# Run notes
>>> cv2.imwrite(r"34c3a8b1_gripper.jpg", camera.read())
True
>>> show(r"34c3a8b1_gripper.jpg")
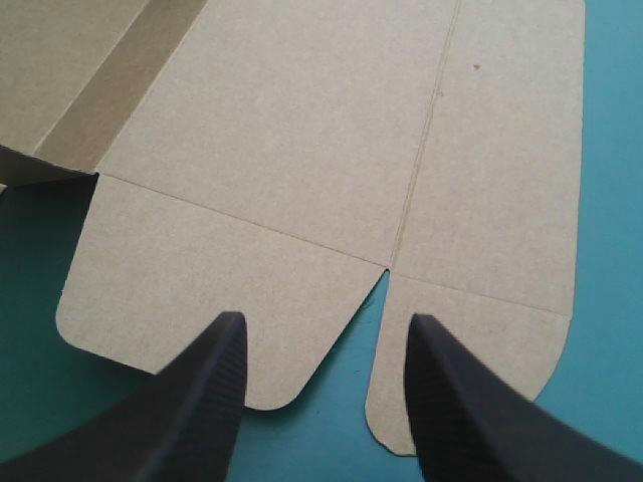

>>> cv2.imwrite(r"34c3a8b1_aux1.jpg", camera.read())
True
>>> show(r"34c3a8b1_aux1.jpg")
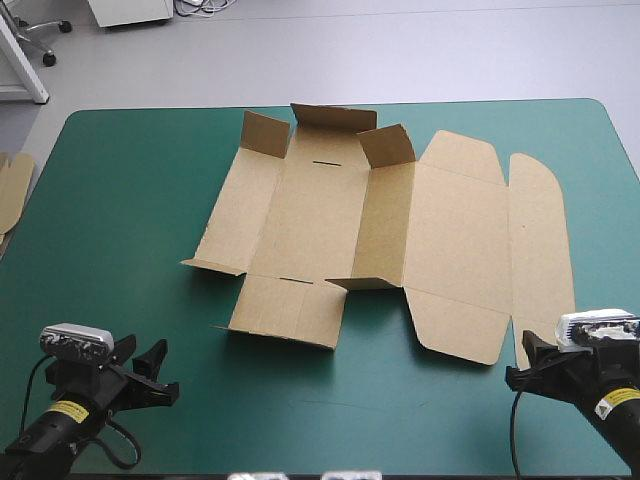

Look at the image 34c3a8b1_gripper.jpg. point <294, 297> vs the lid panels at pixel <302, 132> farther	the lid panels at pixel <302, 132>
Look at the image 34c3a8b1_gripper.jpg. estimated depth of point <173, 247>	28 centimeters
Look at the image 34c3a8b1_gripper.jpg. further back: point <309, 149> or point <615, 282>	point <309, 149>
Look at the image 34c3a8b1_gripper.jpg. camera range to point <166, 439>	7 centimeters
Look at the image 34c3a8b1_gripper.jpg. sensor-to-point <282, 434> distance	25 centimeters
